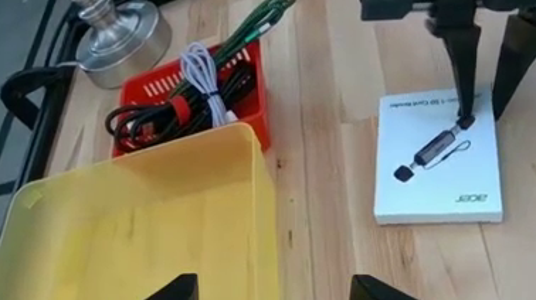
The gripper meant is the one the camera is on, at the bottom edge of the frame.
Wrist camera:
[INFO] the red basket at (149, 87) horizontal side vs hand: left
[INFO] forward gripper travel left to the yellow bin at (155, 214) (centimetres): 33
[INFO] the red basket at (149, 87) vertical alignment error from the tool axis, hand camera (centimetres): up: 2
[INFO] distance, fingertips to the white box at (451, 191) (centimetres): 26
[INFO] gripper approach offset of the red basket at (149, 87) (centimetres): 41
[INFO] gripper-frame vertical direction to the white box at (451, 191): down
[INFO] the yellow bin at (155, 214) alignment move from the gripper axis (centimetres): left: 9 / down: 10
